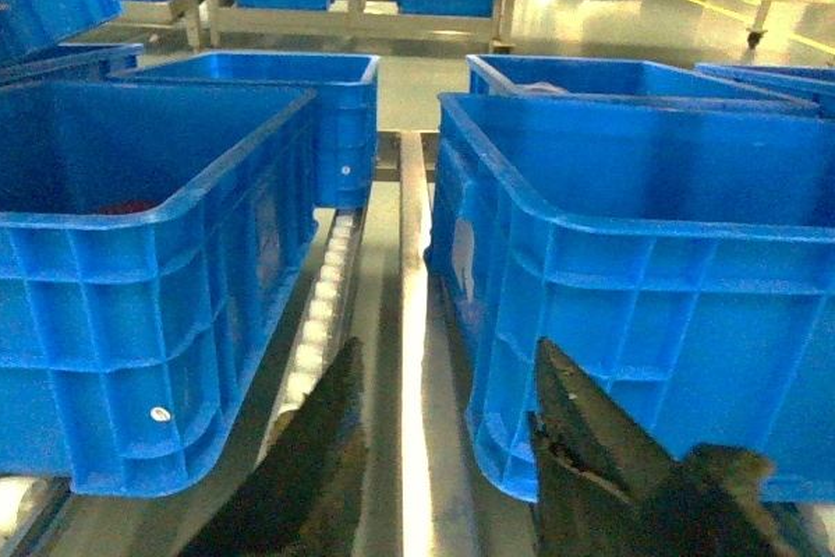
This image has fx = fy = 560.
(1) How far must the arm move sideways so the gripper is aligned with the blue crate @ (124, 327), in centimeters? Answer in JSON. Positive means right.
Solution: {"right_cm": -13.8}
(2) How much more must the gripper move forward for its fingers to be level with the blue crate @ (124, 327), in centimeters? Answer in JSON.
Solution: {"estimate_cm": 13.1}
